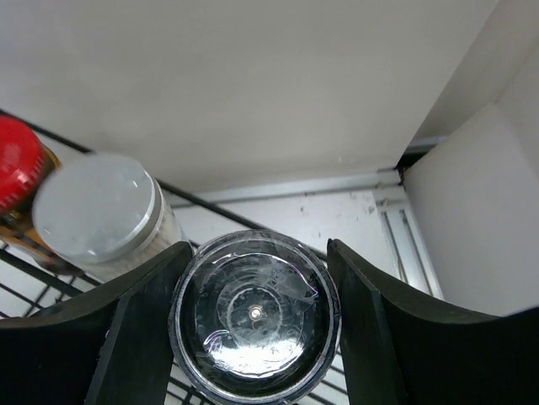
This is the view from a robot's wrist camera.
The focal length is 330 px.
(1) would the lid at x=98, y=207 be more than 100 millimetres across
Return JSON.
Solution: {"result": false}
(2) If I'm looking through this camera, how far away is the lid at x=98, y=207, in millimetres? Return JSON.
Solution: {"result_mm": 157}
